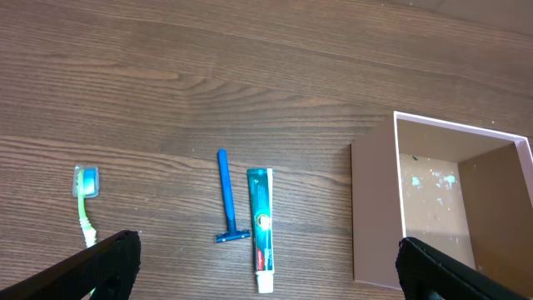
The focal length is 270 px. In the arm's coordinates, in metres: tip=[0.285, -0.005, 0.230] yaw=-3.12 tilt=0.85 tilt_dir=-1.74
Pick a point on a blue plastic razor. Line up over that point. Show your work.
Blue plastic razor: at (234, 234)
Spot straight below the gripper: (223, 253)
Offset right in the picture ≈ 0.011 m
Offset up in the picture ≈ 0.021 m
Picture right, in the arm's axes = (cos(yaw), sin(yaw)) = (cos(-3.12), sin(-3.12)) = (-1.000, -0.022)
Picture up, in the arm's axes = (-sin(yaw), cos(yaw)) = (0.022, -1.000)
Move = offset right × picture right + offset up × picture up = 0.011 × (-1.000, -0.022) + 0.021 × (0.022, -1.000) = (-0.011, -0.021) m
New position = tip + move = (0.285, -0.005) + (-0.011, -0.021) = (0.274, -0.026) m
Distance to move = √((-0.011)² + (-0.021)²) = 0.024 m
Already lined up (within 0.02 m)? 0.024 ≥ 0.02, so no
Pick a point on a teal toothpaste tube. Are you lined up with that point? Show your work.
Teal toothpaste tube: at (260, 175)
Spot straight below the gripper: (223, 253)
Offset right in the picture ≈ 0.040 m
Offset up in the picture ≈ 0.094 m
Picture right, in the arm's axes = (cos(yaw), sin(yaw)) = (cos(-3.12), sin(-3.12)) = (-1.000, -0.022)
Picture up, in the arm's axes = (-sin(yaw), cos(yaw)) = (0.022, -1.000)
Move = offset right × picture right + offset up × picture up = 0.040 × (-1.000, -0.022) + 0.094 × (0.022, -1.000) = (-0.038, -0.095) m
New position = tip + move = (0.285, -0.005) + (-0.038, -0.095) = (0.247, -0.100) m
Distance to move = √((-0.038)² + (-0.095)²) = 0.102 m
Lined up (within 0.02 m)? 0.102 ≥ 0.02, so no
